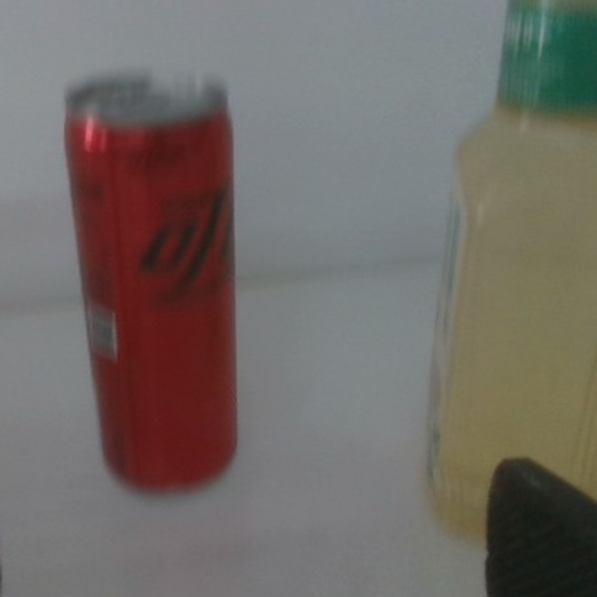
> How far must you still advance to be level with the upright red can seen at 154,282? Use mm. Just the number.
157
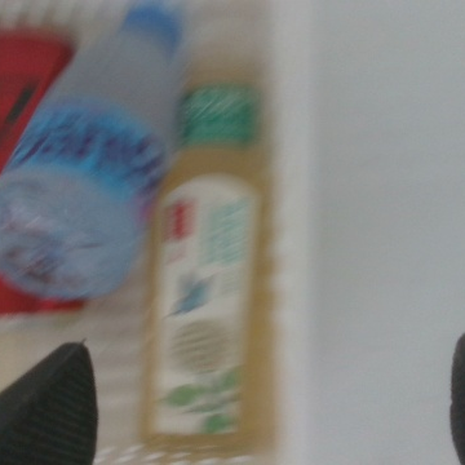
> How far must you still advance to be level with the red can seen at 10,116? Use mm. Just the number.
191
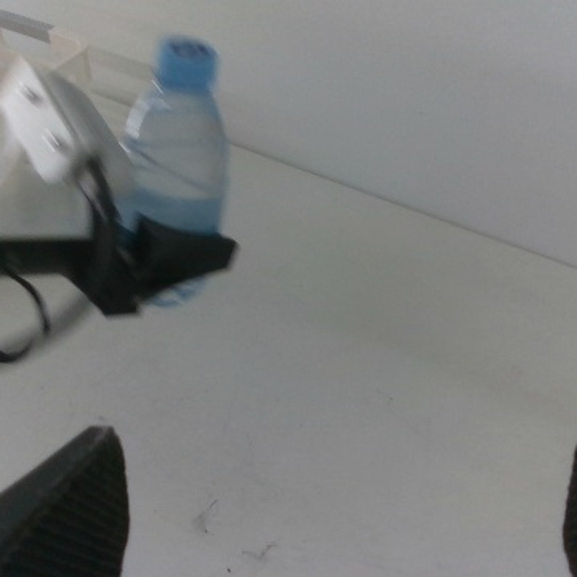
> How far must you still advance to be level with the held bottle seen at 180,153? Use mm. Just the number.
283
